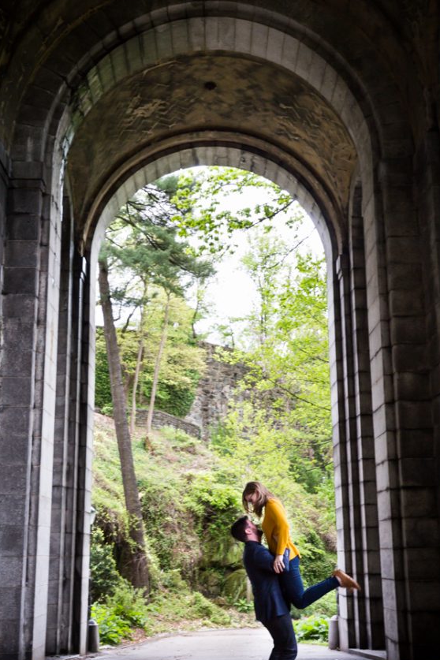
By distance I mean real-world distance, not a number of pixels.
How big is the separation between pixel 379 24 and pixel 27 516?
6245 millimetres

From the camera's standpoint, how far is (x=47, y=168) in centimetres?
827

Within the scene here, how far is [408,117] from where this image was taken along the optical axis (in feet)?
26.8

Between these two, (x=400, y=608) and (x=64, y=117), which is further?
(x=64, y=117)

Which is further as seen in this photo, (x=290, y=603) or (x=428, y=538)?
(x=428, y=538)

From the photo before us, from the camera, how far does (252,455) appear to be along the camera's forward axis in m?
22.2

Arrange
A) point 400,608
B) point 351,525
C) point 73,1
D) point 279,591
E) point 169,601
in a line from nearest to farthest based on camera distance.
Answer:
point 279,591 → point 400,608 → point 73,1 → point 351,525 → point 169,601

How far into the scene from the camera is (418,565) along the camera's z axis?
6968mm

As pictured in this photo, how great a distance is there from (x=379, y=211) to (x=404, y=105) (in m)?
1.22

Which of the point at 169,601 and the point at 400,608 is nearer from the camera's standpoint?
the point at 400,608

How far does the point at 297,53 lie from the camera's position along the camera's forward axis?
9084mm

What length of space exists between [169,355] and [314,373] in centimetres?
1107

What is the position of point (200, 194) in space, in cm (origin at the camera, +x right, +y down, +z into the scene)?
(-40, -282, 1600)

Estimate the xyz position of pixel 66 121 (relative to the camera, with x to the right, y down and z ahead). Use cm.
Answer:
(-173, -236, 870)

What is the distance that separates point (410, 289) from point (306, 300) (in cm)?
970

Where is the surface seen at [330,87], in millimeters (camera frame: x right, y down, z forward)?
(1299, -2838, 9020)

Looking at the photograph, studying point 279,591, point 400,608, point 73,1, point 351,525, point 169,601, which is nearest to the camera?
point 279,591

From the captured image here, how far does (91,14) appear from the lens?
868cm

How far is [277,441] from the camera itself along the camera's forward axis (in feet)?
70.3

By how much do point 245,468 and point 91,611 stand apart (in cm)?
913

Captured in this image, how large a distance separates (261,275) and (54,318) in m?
19.5

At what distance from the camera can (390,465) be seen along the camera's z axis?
23.8 ft

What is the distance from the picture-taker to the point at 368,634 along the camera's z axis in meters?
9.45
